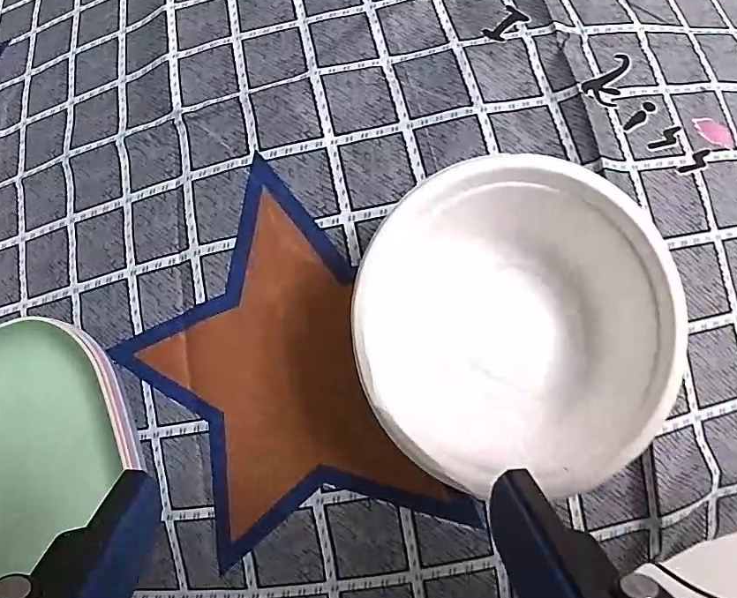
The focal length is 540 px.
Let me know the depth of the surface at (78, 250). Answer in a sentence.
Answer: The range from the camera to the surface at (78, 250) is 27.0 centimeters.
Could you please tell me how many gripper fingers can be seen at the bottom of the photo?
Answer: Two gripper fingers
How far is the checked tablecloth at (337, 46) from me, looking through this camera? Answer in a sentence.
Answer: The checked tablecloth at (337, 46) is at a depth of 27.4 centimeters.
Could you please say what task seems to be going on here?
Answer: Perhaps picking up or placing a bowl
Let me check the distance from the surface at (78, 250) to the checked tablecloth at (337, 46). Answer in a sentence.
Answer: The real-world distance between the surface at (78, 250) and the checked tablecloth at (337, 46) is approximately 18.2 centimeters.
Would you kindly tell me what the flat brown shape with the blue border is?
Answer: It is a five-pointed star, brown with a blue outline.
